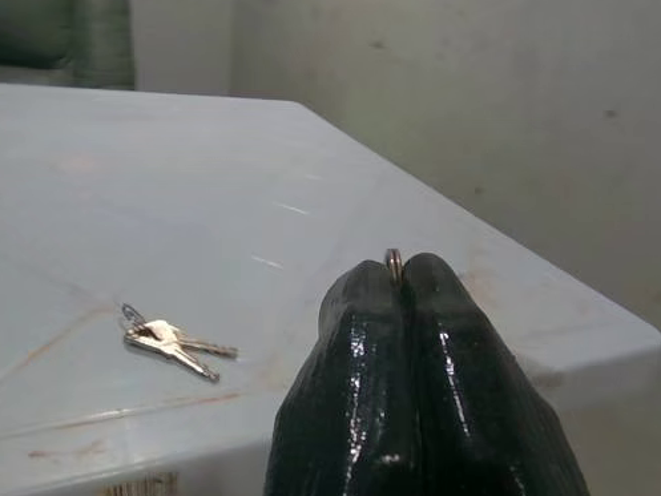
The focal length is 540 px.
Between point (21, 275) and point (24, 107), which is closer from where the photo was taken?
point (21, 275)

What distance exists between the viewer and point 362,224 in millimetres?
494

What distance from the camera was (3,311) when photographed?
0.309 m

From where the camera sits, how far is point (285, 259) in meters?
0.409

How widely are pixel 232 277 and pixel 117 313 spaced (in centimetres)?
8.2

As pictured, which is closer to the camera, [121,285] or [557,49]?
[121,285]

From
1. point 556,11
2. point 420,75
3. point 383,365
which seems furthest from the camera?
point 420,75

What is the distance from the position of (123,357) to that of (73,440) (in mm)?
58

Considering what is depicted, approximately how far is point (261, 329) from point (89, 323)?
9.8 centimetres

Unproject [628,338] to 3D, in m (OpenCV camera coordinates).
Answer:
(0.213, 0.065, 0.375)

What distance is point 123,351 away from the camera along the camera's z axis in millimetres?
293

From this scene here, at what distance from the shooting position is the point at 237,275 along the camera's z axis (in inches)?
14.93

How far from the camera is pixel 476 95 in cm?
86.9

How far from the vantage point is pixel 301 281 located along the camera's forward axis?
38.1 cm

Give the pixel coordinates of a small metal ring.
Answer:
(394, 259)

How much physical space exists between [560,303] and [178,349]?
0.279 meters

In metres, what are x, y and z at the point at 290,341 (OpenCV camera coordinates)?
(-0.024, 0.055, 0.317)

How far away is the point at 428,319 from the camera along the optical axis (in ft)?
0.242
